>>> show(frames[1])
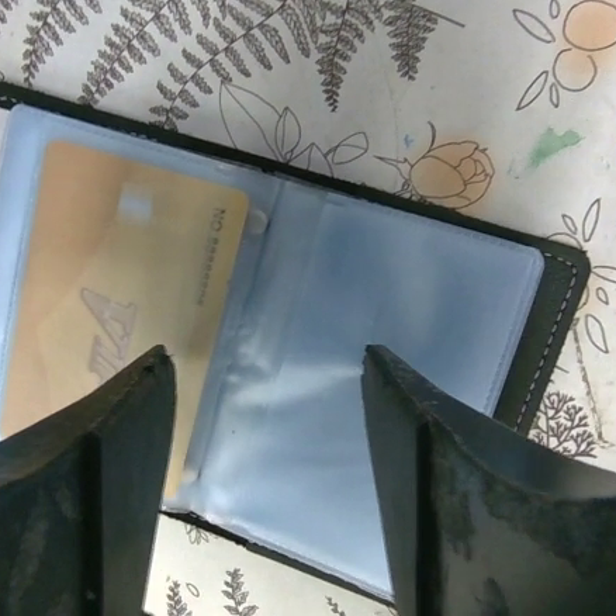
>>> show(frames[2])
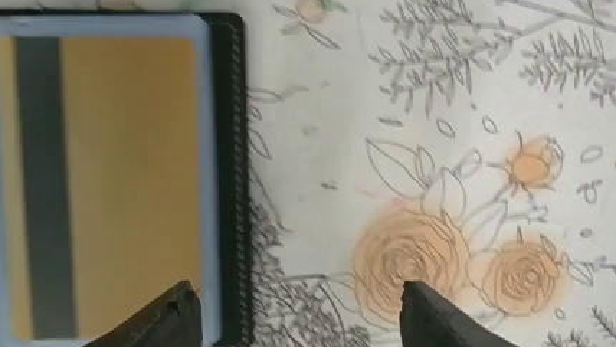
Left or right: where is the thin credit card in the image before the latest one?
Left.
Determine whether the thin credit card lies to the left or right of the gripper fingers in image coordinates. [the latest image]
Left.
